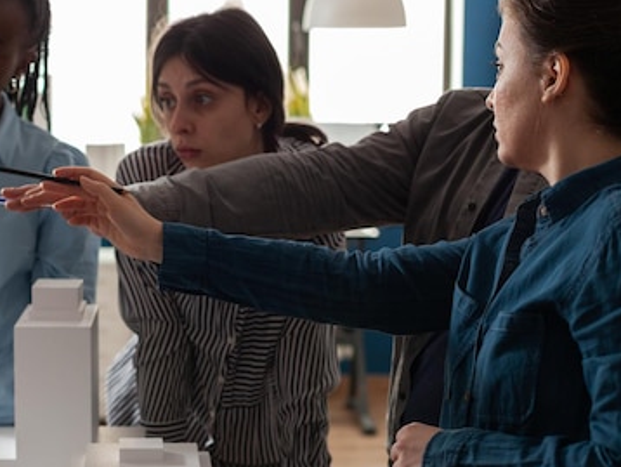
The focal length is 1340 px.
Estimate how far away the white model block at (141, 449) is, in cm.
149.4
